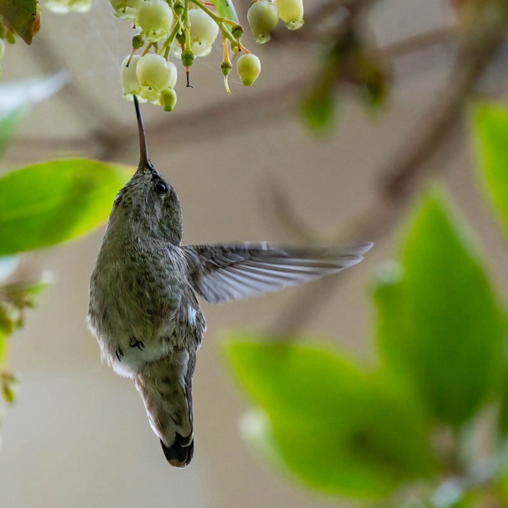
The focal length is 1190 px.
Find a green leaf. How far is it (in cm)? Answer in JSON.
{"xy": [441, 318], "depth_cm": 36.8}
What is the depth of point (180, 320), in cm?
28.9
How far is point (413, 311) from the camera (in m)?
0.373
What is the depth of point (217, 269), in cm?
31.5
